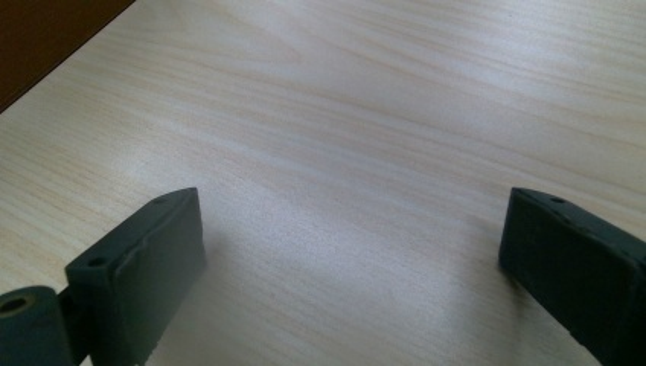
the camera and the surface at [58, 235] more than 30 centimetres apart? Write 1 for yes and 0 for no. 0
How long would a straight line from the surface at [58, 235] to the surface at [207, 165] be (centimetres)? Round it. 5
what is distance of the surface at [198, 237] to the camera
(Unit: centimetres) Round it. 8
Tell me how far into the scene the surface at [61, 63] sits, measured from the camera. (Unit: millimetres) 136
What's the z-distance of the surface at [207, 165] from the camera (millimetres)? 115
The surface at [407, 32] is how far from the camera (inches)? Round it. 6
